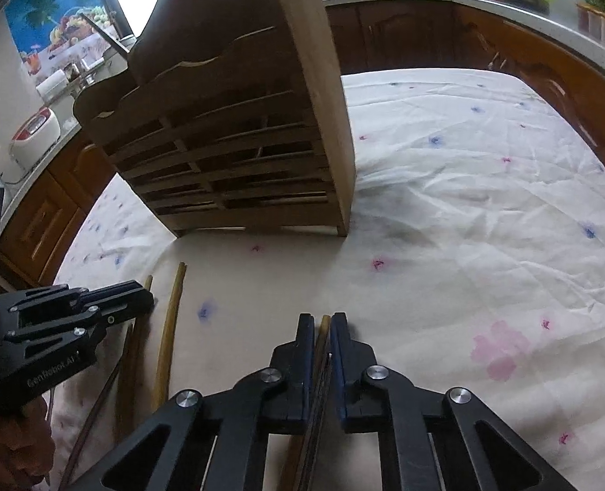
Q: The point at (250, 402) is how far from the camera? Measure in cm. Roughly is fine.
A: 7 cm, roughly.
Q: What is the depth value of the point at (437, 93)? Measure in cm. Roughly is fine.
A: Maybe 21 cm.
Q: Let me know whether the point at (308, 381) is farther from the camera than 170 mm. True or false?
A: false
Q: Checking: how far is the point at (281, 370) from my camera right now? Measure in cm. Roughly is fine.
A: 8 cm from the camera.
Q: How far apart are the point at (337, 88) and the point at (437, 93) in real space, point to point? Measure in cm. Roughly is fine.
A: They're about 16 cm apart.
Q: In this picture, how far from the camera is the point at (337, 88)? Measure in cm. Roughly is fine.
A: It's about 12 cm away.
